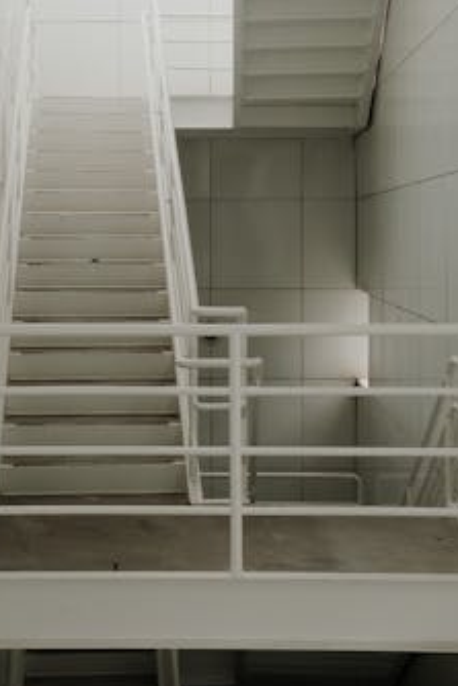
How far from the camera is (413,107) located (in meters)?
5.57

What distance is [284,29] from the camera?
21.2 ft

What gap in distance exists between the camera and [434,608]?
11.6 feet

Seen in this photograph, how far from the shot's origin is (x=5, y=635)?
11.4 feet

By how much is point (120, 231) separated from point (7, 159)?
98 cm

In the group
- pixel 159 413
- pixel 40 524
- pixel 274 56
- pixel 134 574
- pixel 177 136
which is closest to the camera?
pixel 134 574

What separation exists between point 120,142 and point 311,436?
2.91 metres

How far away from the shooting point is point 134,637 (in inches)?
136

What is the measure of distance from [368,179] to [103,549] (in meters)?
4.43

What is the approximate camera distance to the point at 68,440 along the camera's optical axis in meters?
4.71

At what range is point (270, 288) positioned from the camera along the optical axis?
8.34 metres

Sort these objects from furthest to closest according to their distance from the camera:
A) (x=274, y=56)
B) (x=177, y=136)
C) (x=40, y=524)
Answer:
(x=177, y=136), (x=274, y=56), (x=40, y=524)

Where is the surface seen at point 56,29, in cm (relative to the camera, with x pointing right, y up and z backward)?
(-128, 233, -773)

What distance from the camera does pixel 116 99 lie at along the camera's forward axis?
7542mm

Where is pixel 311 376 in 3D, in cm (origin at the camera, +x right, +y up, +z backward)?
(62, -25, -836)

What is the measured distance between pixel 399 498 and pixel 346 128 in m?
2.71

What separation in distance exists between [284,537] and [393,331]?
0.98m

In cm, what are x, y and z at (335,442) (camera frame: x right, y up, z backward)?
(82, -76, -859)

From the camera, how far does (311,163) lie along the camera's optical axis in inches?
327

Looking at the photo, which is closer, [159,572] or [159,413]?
[159,572]

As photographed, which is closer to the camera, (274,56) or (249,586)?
(249,586)

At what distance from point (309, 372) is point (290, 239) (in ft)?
3.39

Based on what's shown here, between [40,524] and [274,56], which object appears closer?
[40,524]
